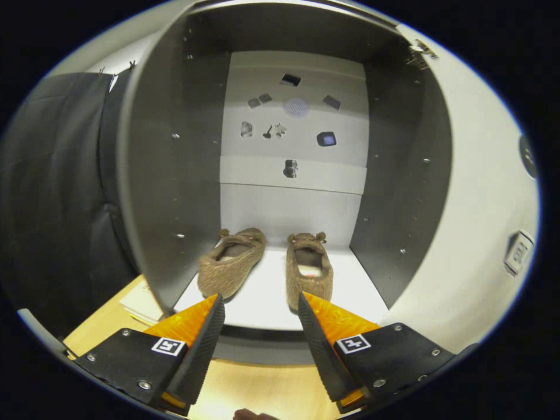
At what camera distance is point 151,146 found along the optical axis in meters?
0.162

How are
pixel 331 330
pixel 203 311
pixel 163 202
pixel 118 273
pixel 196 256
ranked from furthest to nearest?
pixel 118 273 → pixel 196 256 → pixel 163 202 → pixel 203 311 → pixel 331 330

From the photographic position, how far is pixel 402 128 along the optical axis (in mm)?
251

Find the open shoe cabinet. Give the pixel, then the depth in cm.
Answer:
(172, 175), 21.5 cm

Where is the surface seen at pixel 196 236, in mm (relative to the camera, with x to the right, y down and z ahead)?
(-142, 52, 304)

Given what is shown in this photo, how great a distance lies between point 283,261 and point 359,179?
27.2 centimetres

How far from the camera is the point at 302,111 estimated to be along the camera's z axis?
14.81 inches

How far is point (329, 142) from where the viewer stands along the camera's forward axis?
0.396 metres

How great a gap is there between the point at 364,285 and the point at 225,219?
0.355m

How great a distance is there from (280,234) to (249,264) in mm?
184

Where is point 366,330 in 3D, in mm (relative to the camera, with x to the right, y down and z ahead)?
(52, 77, 79)

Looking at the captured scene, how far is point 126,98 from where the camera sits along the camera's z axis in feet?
0.335

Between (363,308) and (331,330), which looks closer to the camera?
(331,330)

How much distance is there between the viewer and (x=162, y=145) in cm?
18.1

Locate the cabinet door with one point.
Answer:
(481, 192)

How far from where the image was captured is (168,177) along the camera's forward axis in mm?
206

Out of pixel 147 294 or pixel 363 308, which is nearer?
pixel 363 308

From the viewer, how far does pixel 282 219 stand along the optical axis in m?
0.450

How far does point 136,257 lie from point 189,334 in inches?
5.14
